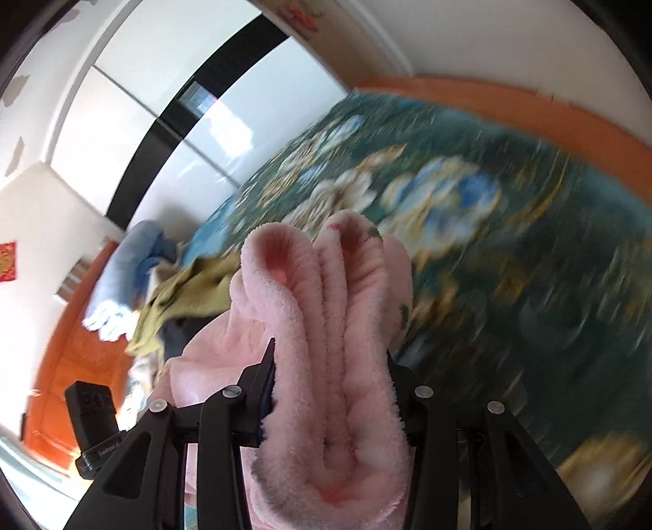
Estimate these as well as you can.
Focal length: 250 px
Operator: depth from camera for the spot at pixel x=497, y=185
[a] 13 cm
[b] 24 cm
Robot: b
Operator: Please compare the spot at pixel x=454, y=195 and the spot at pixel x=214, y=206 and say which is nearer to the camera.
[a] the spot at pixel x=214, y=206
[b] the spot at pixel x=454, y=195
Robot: b
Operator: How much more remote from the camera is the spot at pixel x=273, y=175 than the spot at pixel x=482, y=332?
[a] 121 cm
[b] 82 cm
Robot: b
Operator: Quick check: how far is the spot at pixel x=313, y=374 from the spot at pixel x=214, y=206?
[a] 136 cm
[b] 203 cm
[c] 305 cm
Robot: b
